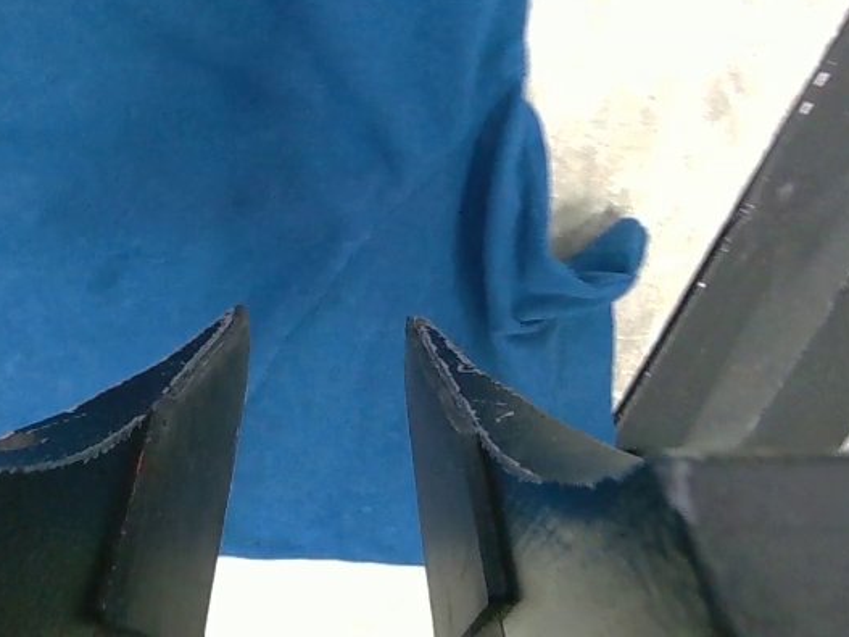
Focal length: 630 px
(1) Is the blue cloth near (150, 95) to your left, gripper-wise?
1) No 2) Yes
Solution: 2
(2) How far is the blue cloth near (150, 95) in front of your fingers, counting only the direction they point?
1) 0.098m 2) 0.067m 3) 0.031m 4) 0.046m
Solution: 2
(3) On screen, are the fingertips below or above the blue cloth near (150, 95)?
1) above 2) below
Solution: 2
